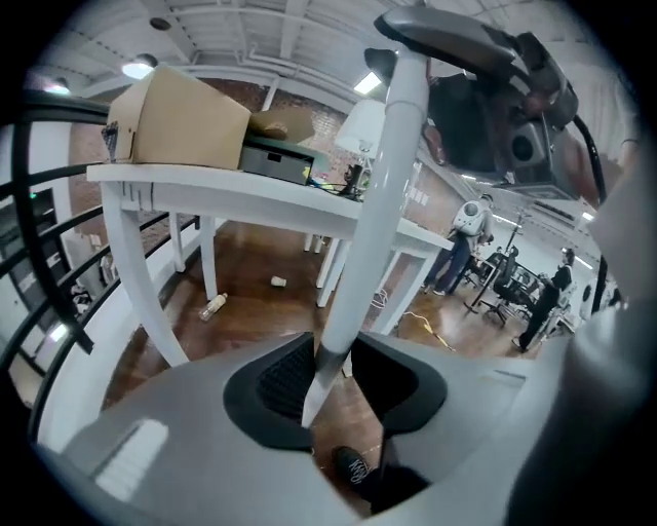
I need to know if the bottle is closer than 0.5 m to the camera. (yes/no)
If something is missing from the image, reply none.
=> no
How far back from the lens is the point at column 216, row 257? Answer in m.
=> 1.19 m
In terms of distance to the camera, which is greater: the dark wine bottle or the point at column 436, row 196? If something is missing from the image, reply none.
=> none
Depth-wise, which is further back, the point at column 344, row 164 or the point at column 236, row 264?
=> the point at column 344, row 164
